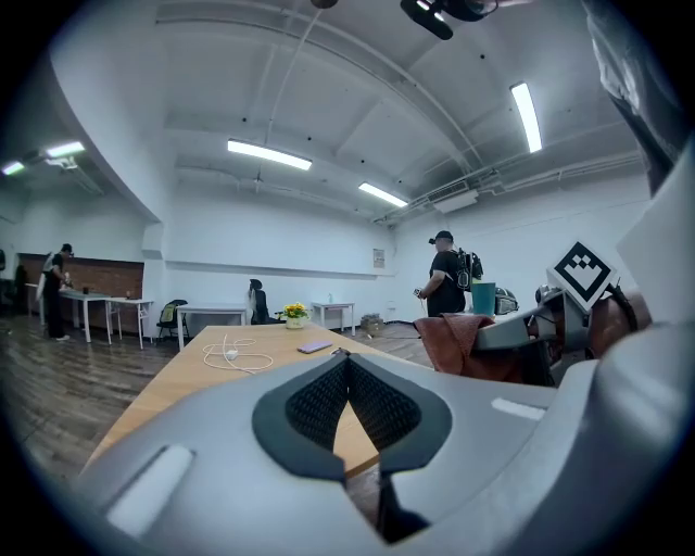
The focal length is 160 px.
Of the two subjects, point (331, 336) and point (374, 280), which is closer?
point (331, 336)

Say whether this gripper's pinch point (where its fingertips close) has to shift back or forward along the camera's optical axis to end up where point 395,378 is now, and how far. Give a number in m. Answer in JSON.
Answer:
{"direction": "back", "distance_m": 0.033}

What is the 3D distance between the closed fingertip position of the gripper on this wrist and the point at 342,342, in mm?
740

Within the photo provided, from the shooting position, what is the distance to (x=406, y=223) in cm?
470.8

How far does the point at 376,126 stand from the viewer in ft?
6.633

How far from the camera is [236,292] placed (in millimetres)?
2782

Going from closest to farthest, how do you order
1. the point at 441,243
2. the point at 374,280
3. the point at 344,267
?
1. the point at 441,243
2. the point at 344,267
3. the point at 374,280

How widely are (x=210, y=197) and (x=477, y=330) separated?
3950 millimetres

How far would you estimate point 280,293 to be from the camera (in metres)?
3.247

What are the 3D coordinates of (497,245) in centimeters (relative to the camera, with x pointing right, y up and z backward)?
(315.0, 59.0, -268.1)

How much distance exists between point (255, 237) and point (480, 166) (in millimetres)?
4762

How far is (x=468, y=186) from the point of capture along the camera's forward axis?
252.7 cm

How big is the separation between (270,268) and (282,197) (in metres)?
1.607

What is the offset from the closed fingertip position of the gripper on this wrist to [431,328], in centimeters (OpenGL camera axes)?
(10.7, -2.0, -9.2)

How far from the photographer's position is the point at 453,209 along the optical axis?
10.875 feet

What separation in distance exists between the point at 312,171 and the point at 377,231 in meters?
2.604

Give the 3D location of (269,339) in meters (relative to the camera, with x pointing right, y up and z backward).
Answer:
(-0.411, -0.350, -0.799)

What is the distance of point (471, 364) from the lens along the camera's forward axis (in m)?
0.144

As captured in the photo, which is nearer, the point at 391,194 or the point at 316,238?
the point at 391,194

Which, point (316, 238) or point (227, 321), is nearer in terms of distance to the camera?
point (227, 321)

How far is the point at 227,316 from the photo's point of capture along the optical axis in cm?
259.8

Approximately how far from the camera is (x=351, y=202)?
3.787m

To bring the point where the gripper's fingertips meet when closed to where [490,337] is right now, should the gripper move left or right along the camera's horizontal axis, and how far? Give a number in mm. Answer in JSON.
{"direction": "right", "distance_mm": 151}

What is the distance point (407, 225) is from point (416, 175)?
175.6 cm

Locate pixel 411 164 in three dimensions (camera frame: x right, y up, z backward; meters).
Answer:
(1.283, 2.191, -2.794)

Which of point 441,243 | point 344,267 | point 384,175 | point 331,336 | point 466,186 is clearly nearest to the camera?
point 331,336

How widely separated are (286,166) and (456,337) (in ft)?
11.436
